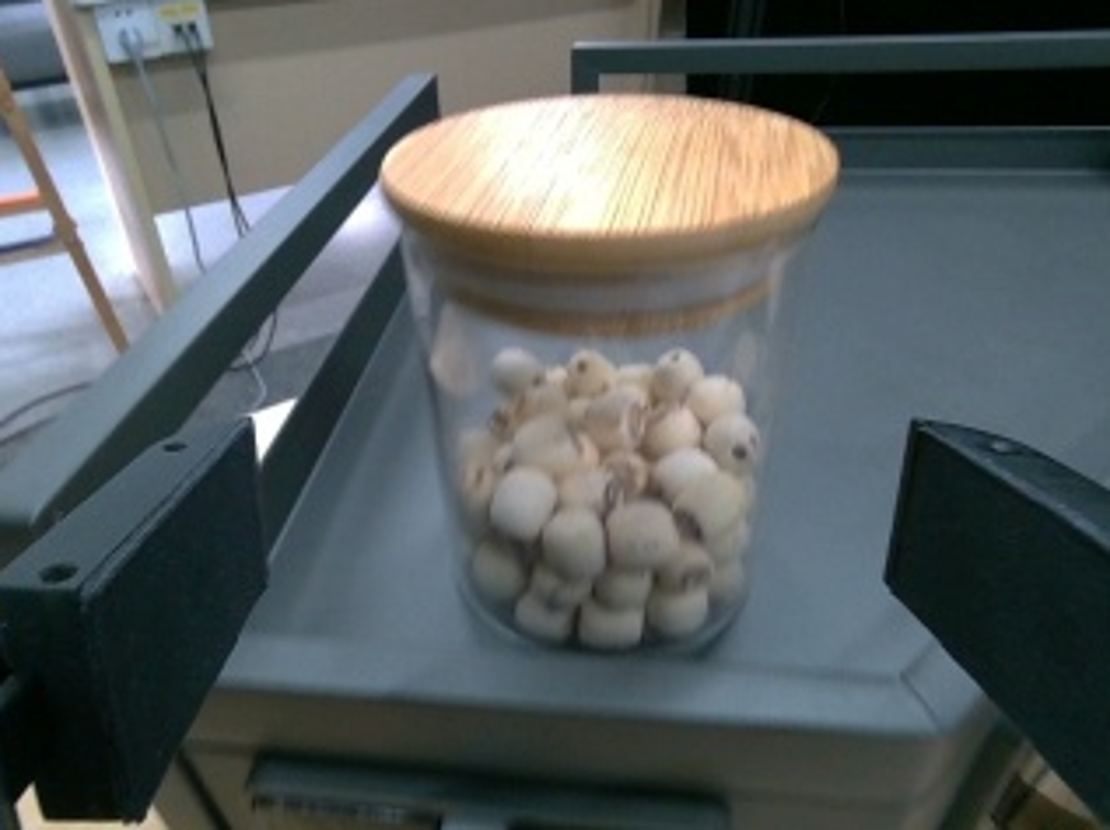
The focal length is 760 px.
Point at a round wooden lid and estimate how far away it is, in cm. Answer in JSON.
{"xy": [583, 183], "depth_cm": 9.9}
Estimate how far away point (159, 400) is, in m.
0.122
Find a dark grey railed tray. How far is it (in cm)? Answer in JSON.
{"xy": [1020, 292], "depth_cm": 23.5}
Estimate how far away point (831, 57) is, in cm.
31.2
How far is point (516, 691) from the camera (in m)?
0.109
